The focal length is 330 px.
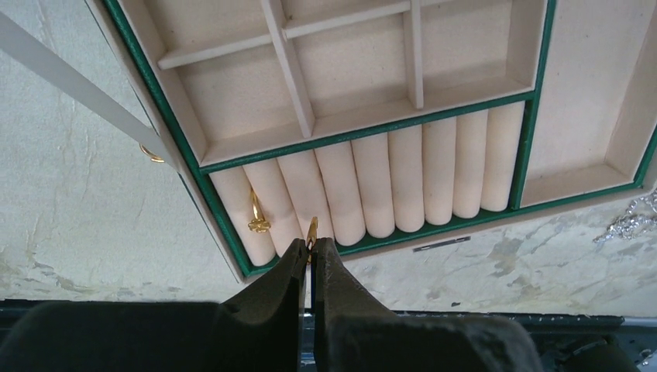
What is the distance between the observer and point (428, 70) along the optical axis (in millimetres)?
142

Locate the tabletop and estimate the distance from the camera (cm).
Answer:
(93, 210), 21.2 cm

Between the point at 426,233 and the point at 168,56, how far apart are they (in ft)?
0.47

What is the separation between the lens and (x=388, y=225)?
17.4 centimetres

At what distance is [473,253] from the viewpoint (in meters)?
0.28

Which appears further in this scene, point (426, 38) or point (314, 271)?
point (426, 38)

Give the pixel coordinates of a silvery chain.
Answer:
(629, 223)

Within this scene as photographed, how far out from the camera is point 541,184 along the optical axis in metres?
0.18

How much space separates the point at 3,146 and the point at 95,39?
0.09 metres

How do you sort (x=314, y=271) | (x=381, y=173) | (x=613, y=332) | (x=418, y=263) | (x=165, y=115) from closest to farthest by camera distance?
(x=314, y=271)
(x=165, y=115)
(x=381, y=173)
(x=418, y=263)
(x=613, y=332)

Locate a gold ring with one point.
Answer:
[312, 229]

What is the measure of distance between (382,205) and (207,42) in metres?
0.10

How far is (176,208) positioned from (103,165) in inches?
1.89

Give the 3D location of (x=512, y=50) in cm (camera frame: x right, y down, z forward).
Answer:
(7.3, -5.7, 13.5)

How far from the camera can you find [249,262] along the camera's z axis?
177mm

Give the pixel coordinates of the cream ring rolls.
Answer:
[404, 178]

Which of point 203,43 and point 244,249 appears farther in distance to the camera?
point 244,249

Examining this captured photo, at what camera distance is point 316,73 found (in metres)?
0.14

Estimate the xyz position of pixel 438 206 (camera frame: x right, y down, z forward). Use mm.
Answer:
(53, 9, 170)

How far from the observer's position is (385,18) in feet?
0.42

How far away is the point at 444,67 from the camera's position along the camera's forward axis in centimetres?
14.2

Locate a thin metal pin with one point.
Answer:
(442,245)
